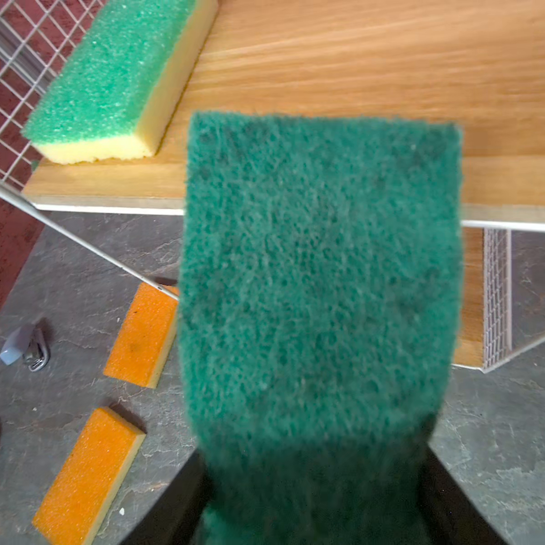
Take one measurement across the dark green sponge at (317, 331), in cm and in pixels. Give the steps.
True size ≈ 6.2 cm
Opposite edges: (182, 326), (455, 337)
Size in the image = √((455 - 182)² + (337 - 326)²) = 273 px
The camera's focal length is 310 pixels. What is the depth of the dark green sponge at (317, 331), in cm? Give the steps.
Depth = focal length · true size / size in the image = 310 · 6.2 / 273 = 7.0 cm
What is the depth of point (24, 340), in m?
0.412
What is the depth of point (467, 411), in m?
0.290
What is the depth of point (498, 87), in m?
0.112
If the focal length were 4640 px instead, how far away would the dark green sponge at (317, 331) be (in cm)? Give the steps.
Depth = focal length · true size / size in the image = 4640 · 6.2 / 273 = 105.4 cm
